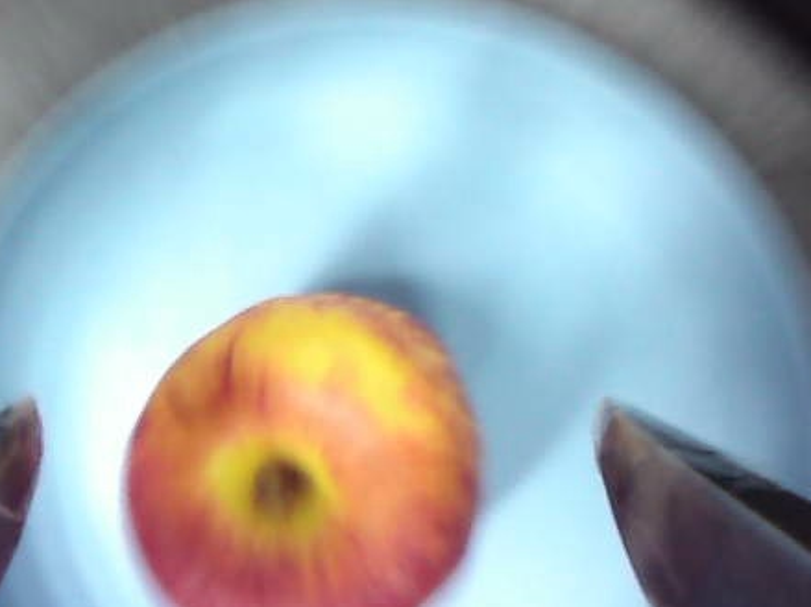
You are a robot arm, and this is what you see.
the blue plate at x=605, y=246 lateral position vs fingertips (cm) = right by 7
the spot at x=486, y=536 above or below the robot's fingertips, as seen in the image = below
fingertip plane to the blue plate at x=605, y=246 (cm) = 7
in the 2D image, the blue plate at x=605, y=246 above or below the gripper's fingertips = above
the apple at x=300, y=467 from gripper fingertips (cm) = 1
